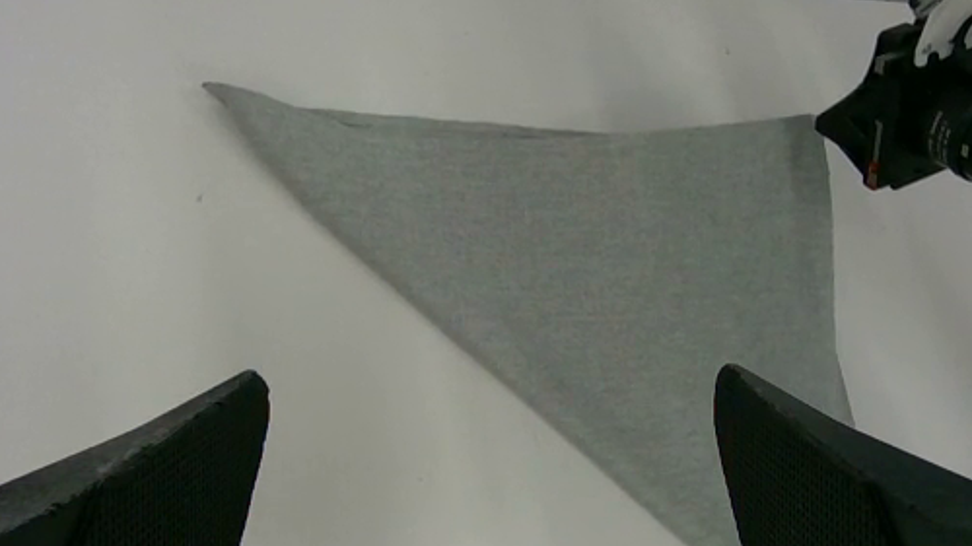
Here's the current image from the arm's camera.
The arm's lateral step to align the jaws with the grey napkin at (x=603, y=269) is 87 mm to the right.
